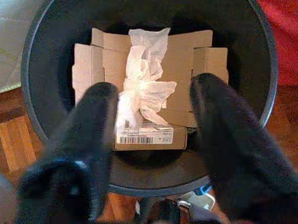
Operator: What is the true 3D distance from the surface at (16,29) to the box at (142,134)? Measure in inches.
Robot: Around 9.5 in
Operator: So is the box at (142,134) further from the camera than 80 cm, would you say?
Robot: No
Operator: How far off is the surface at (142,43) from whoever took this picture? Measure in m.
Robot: Around 0.337 m
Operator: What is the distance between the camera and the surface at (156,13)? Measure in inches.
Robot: Around 12.2 in
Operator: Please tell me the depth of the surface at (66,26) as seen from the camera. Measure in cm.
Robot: Around 29.2 cm
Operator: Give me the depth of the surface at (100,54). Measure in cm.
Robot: Around 33.4 cm
